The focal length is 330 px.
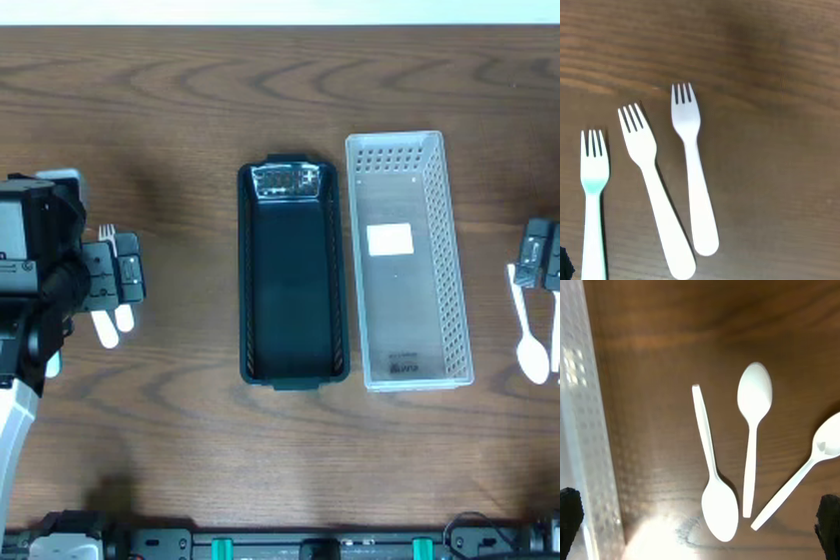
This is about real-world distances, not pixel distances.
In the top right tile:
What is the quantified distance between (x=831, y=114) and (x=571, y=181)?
0.251 meters

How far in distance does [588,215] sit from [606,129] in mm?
79

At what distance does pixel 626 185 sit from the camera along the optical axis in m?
0.298

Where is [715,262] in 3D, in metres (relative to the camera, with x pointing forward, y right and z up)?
(0.283, 0.014, -0.108)

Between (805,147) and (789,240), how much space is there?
0.087 meters

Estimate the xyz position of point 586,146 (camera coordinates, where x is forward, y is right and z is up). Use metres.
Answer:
(0.304, -0.104, -0.006)

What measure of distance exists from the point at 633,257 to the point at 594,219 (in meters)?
0.048

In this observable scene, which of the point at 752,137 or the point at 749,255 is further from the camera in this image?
the point at 752,137

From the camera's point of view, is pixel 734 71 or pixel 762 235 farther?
pixel 734 71

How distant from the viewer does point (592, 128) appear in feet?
1.013

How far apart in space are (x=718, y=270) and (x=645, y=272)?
64mm

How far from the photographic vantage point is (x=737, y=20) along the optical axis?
327 millimetres

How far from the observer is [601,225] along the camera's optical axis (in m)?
0.291

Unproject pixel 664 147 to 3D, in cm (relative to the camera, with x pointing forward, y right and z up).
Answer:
(30.4, -3.2, -0.7)

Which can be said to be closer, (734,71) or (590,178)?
(590,178)

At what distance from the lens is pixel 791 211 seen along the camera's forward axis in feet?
0.952

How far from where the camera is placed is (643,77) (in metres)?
0.317

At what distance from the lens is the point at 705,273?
282mm

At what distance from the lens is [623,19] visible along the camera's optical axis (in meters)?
0.329

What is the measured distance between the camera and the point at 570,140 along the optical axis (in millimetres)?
307

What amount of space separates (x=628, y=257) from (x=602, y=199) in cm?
5.6
